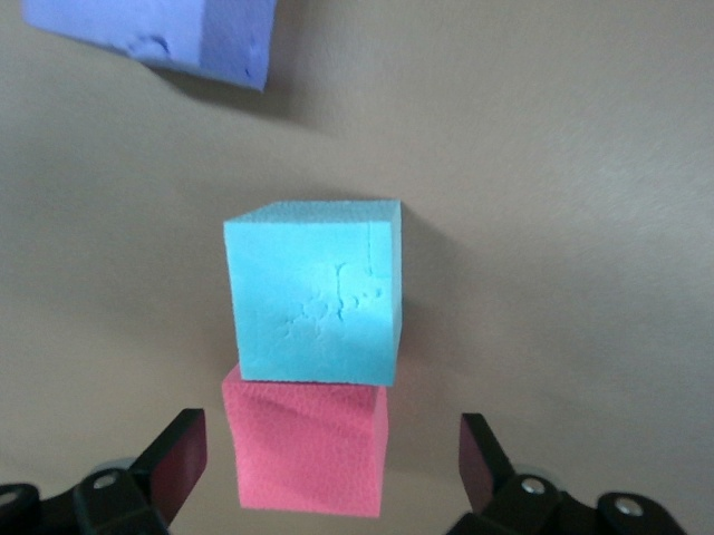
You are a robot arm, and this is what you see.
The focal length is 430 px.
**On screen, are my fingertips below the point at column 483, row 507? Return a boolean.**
False

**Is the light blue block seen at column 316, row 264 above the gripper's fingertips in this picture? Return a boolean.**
True

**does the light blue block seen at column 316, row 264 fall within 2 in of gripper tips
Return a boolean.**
False

